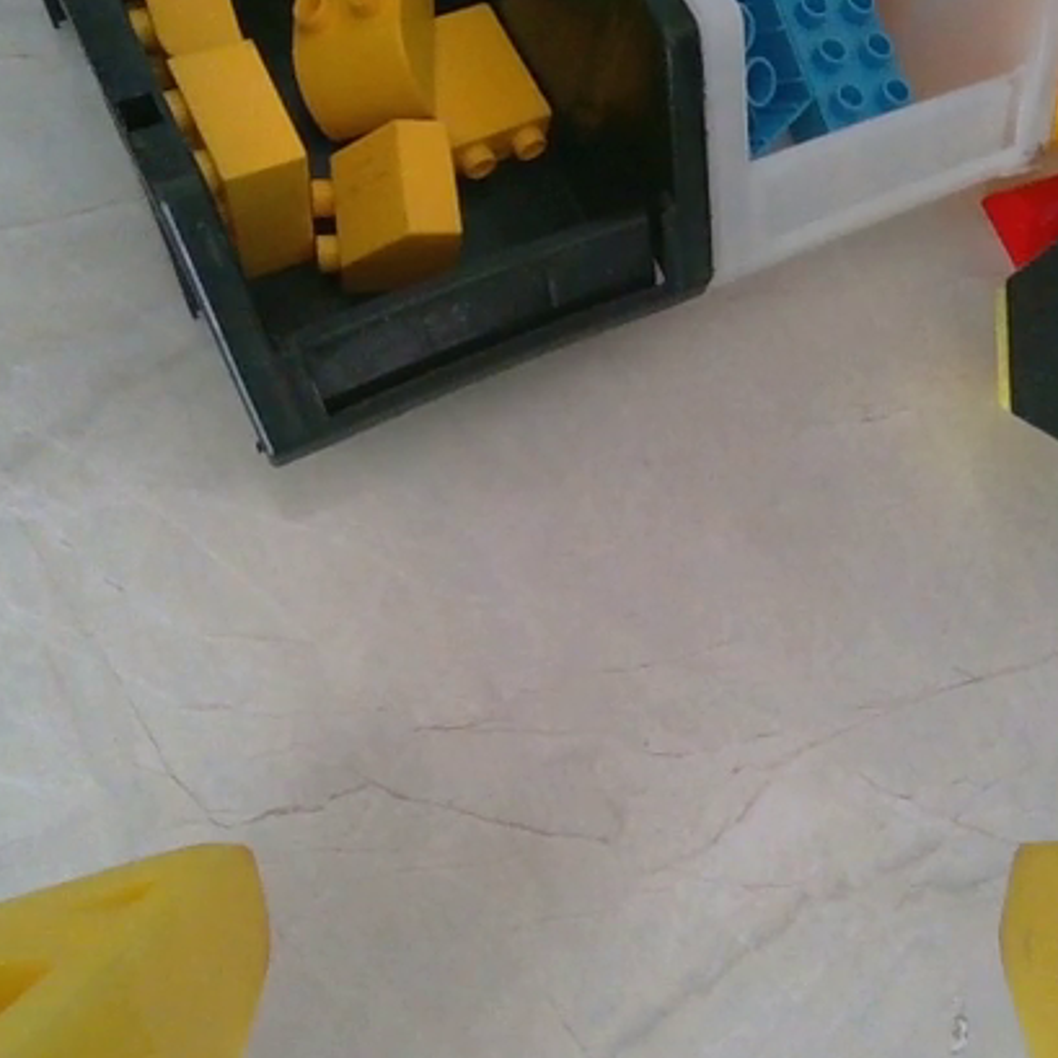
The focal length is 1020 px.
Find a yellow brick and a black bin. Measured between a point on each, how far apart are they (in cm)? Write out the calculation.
Yellow brick: pixel (363, 45), depth ≈ 25.7 cm
Black bin: pixel (585, 236), depth ≈ 24.0 cm
Offset in the image plane ≈ 7.9 cm
Depth offset = 25.7 - 24.0 = 1.7 cm
Straight-line distance = √(offset in the image plane² + depth offset²) = √(7.9² + 1.7²) = 8.1 cm
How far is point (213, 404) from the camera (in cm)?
25.4
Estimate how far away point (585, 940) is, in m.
0.244
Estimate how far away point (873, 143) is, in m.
0.272
